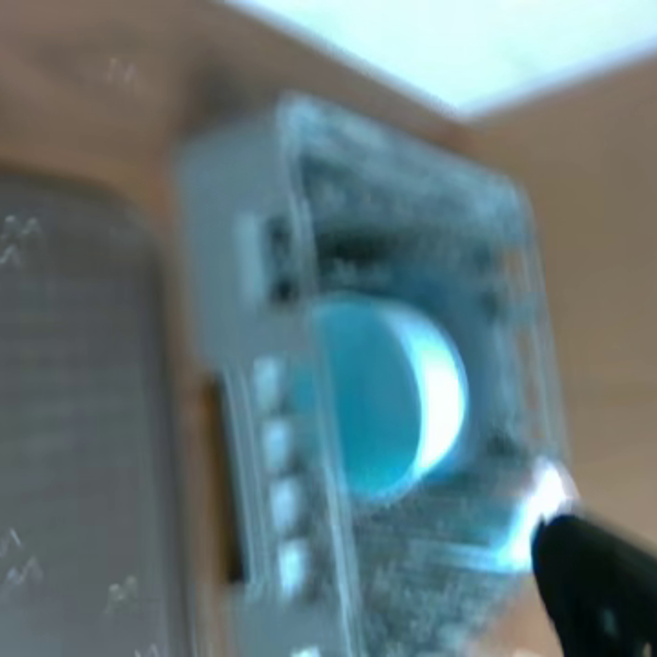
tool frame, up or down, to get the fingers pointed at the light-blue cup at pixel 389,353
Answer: down
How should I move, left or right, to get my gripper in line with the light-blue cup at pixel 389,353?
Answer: right
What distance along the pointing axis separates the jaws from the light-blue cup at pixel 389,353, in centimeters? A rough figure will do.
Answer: 33
